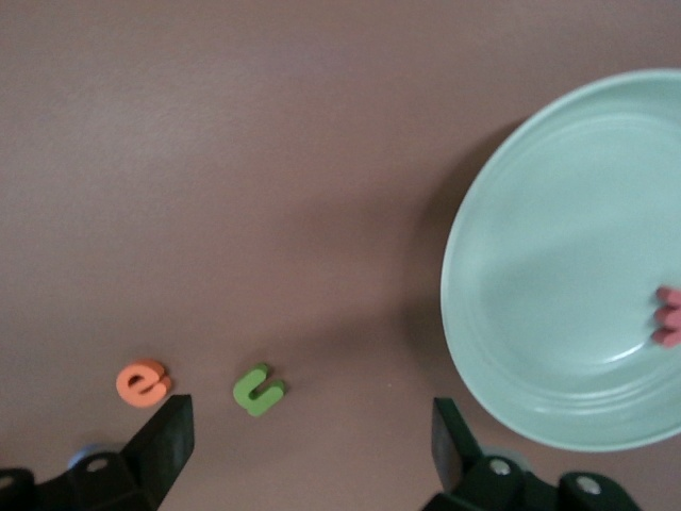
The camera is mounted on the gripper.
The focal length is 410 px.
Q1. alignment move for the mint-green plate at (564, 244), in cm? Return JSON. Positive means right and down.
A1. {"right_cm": 13.2, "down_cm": -5.9}

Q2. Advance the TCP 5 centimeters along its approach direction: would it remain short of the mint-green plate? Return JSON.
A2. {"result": true}

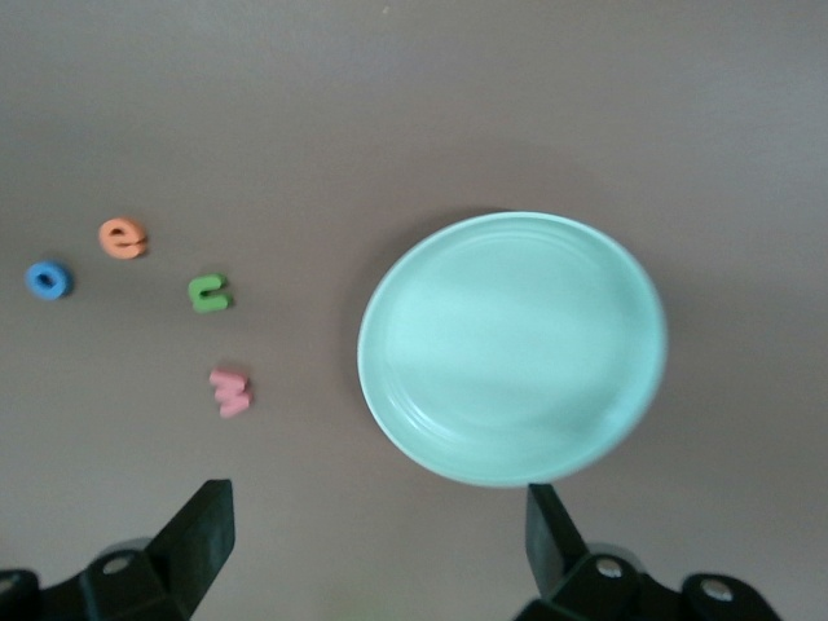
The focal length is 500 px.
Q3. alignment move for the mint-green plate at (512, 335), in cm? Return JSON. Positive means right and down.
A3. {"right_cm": 7.8, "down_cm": -2.3}

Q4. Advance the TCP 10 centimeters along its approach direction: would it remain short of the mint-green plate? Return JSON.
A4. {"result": true}

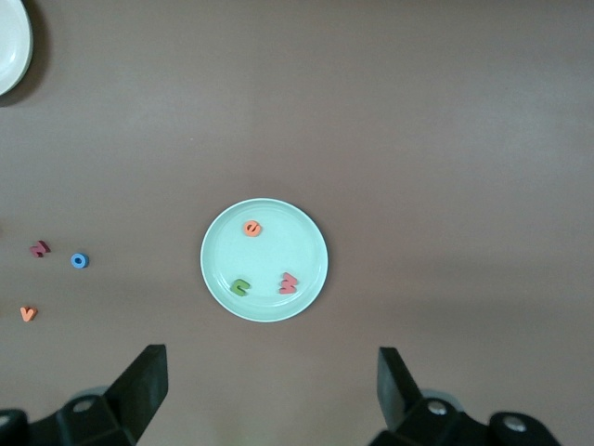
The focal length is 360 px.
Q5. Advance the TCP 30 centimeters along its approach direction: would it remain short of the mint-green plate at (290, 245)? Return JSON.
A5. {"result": true}

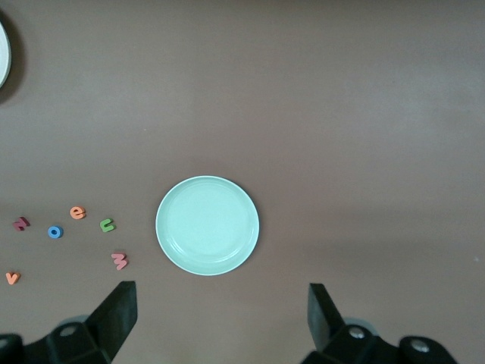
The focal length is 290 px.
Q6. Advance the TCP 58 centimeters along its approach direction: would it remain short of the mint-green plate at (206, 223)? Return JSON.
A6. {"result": false}

